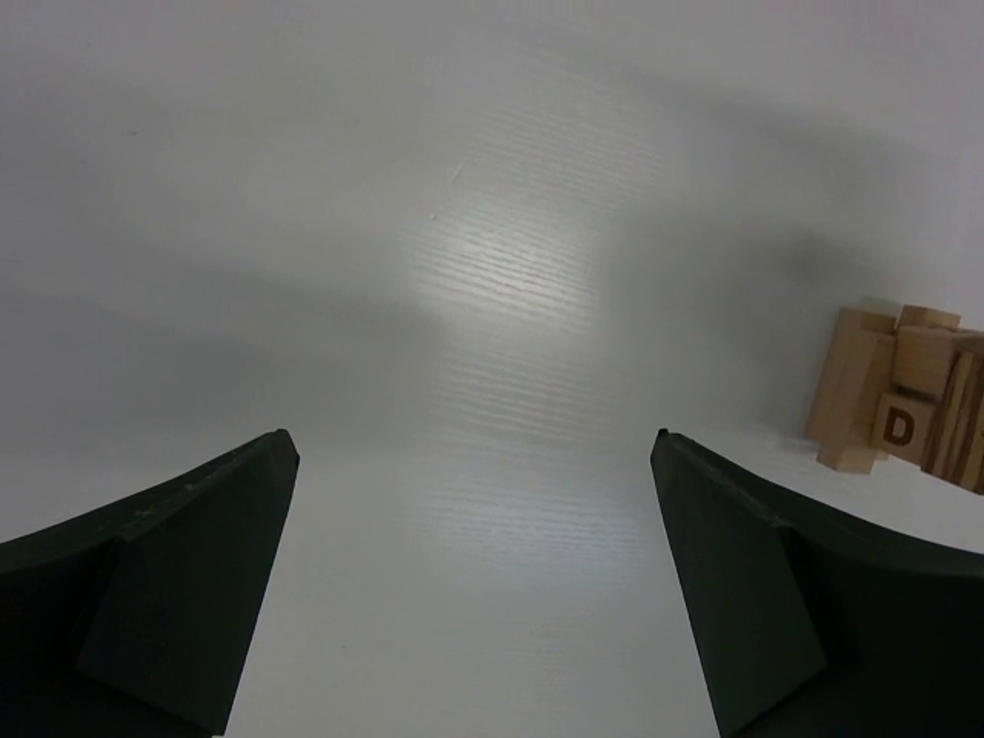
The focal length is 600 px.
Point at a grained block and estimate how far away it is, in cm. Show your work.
Position in the image: (903, 423)
Endpoints: (896, 455), (910, 398)
Apparent span = √((910 - 896)² + (455 - 398)²) = 59 px
Real span ≈ 2.9 cm
Distance = focal length × real span / apparent span = 600 × 2.9 / 59 = 29.5 cm
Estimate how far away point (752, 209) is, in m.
0.299
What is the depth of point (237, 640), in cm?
11.7
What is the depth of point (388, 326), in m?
0.266
